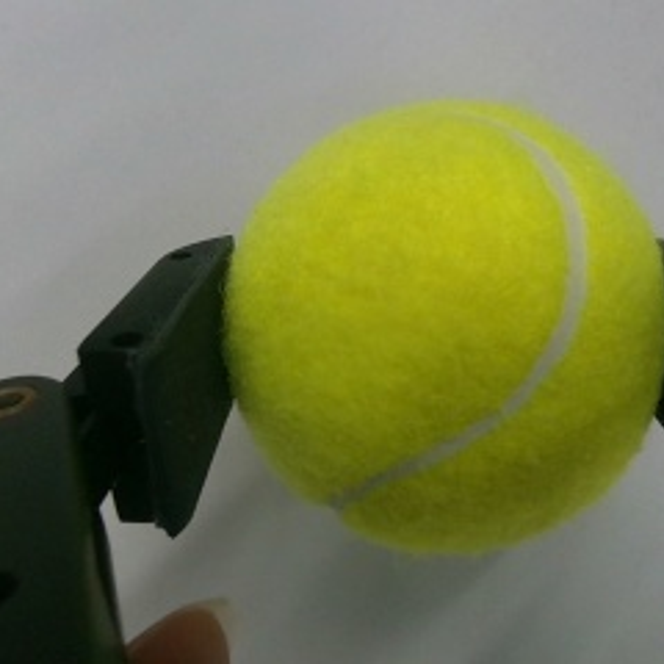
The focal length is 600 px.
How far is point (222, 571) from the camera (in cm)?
12.5
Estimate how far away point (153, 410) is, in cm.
7.6
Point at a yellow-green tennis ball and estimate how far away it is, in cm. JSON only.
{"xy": [449, 294], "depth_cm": 7.7}
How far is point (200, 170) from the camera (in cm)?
14.4
